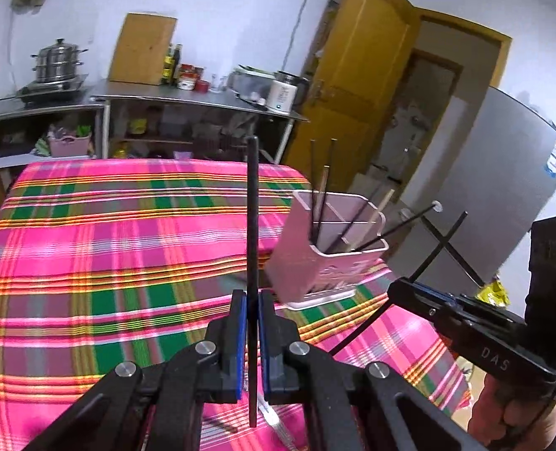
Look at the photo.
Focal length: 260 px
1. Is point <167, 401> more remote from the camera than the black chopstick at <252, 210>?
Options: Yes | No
No
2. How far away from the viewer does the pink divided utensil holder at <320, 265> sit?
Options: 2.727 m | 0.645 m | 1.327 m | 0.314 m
0.314 m
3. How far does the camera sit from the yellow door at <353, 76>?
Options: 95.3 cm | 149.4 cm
149.4 cm
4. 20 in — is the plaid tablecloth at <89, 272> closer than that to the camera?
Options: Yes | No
Yes
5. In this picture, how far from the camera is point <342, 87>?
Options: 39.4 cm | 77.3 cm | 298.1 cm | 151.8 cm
151.8 cm
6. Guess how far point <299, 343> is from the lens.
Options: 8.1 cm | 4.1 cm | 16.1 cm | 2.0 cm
8.1 cm
